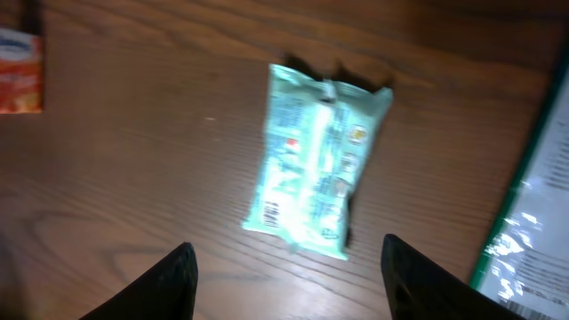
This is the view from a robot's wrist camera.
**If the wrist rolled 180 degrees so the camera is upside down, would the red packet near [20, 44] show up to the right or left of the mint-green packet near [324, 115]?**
Right

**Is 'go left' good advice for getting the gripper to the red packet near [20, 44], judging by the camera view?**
Yes

